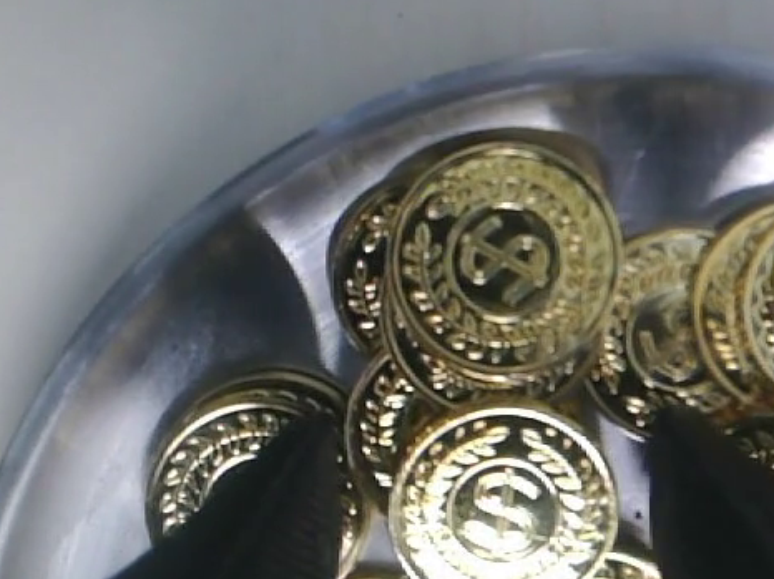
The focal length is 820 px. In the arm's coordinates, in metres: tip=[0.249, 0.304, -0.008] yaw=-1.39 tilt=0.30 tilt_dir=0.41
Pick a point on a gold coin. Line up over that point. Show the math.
Gold coin: at (504, 516)
Going straight down, the gripper lands at: (491, 474)
Gap right in the image ≈ 0.002 m
Gap up in the image ≈ -0.006 m
Image right, in the arm's axes = (cos(yaw), sin(yaw)) = (cos(-1.39), sin(-1.39)) = (0.180, -0.984)
Image up, in the arm's axes = (-sin(yaw), cos(yaw)) = (0.984, 0.180)
Move = gap right * image right + gap up * image up = 0.002 * (0.180, -0.984) + (-0.006) * (0.984, 0.180) = (-0.006, -0.003) m
New position = tip + move = (0.249, 0.304) + (-0.006, -0.003) = (0.243, 0.301) m
Length of the move = sqrt((-0.006)^2 + (-0.003)^2) = 0.007 m
Lined up to begin with (within 0.02 m)? 0.007 < 0.02, so yes
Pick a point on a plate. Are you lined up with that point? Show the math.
Plate: at (703, 135)
Going straight down, the gripper lands at: (491, 474)
Gap right in the image ≈ 0.030 m
Gap up in the image ≈ 0.051 m
Image right, in the arm's axes = (cos(yaw), sin(yaw)) = (cos(-1.39), sin(-1.39)) = (0.180, -0.984)
Image up, in the arm's axes = (-sin(yaw), cos(yaw)) = (0.984, 0.180)
Move = gap right * image right + gap up * image up = 0.030 * (0.180, -0.984) + 0.051 * (0.984, 0.180) = (0.056, -0.020) m
New position = tip + move = (0.249, 0.304) + (0.056, -0.020) = (0.305, 0.284) m
Length of the move = sqrt(0.056^2 + (-0.020)^2) = 0.059 m
Lined up (within 0.02 m)? 0.059 >= 0.02, so no
